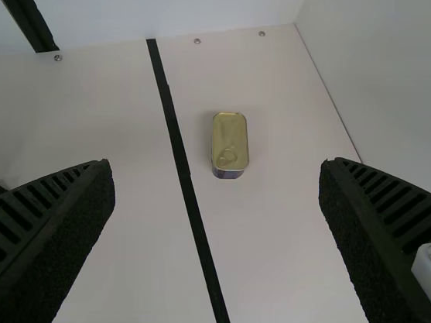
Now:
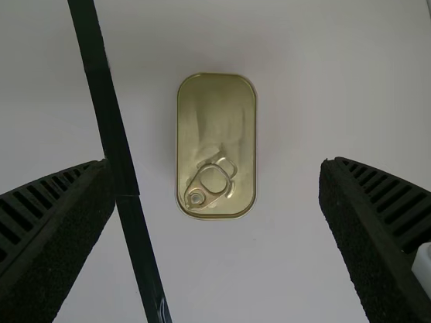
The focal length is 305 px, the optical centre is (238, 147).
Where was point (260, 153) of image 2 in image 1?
[250, 156]
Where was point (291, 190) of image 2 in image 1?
[268, 174]
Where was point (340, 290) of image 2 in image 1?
[301, 228]
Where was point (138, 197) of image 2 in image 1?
[190, 176]
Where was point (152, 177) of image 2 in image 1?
[197, 166]
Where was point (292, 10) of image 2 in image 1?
[261, 94]
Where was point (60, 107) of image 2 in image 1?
[153, 134]
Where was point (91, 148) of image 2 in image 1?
[167, 152]
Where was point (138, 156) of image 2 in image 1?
[190, 156]
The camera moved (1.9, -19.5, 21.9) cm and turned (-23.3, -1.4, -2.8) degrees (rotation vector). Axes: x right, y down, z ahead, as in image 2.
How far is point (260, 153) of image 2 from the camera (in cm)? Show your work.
Same point in image 1: (250, 156)
Lens distortion: small
With the camera's turn undone = (250, 156) rotated by (23.3, 1.4, 2.8) degrees = (261, 27)
Parallax in y = 27 − 153 = -126 px
Pixels from centre = 27 − 147 = -120 px
Depth = (focal length × move down − pixels from centre × move ahead) / parallax = (305 × (-19.5) − (-120) × 21.9) / (-126) = (-5947.5 − (-2628)) / (-126) = -3319.5 / (-126) = 26.3 cm
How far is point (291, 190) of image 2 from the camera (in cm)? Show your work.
Same point in image 1: (268, 174)
Lens distortion: small
With the camera's turn undone = (268, 174) rotated by (23.3, 1.4, 2.8) degrees = (279, 48)
Parallax in y = 48 − 190 = -142 px
Pixels from centre = 48 − 147 = -99 px
Depth = (focal length × move down − pixels from centre × move ahead) / parallax = (305 × (-19.5) − (-99) × 21.9) / (-142) = (-5947.5 − (-2168.1)) / (-142) = -3779.4 / (-142) = 26.6 cm
